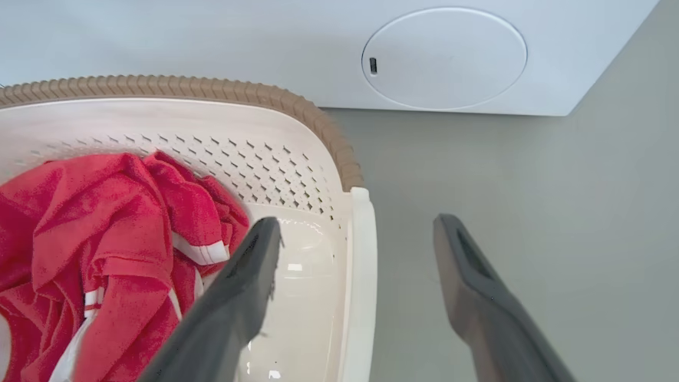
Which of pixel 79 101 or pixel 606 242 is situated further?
pixel 606 242

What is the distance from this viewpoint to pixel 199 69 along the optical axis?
0.28 meters

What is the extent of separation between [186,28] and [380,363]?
10.33 inches

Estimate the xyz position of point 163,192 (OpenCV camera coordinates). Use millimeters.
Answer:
(-120, 1, 262)

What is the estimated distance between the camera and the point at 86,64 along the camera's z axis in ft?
0.98

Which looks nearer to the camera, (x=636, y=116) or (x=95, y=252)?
(x=95, y=252)

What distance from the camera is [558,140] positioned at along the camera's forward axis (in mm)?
301

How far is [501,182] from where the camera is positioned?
0.30 m

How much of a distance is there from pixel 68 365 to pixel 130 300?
0.05 metres

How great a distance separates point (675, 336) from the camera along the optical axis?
0.25 meters

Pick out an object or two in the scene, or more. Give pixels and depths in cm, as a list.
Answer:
- crumpled red garment (90, 247): 23.7 cm
- laundry basket (127, 87): 21.2 cm

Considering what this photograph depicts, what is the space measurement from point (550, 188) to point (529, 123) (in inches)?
2.21

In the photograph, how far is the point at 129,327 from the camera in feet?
0.76

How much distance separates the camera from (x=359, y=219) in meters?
0.15

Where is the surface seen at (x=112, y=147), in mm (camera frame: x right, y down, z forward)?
(-151, -29, 253)

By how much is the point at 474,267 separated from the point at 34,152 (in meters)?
0.29

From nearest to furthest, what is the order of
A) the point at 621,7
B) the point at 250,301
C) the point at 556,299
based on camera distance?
1. the point at 250,301
2. the point at 621,7
3. the point at 556,299

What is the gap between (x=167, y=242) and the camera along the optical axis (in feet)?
0.84
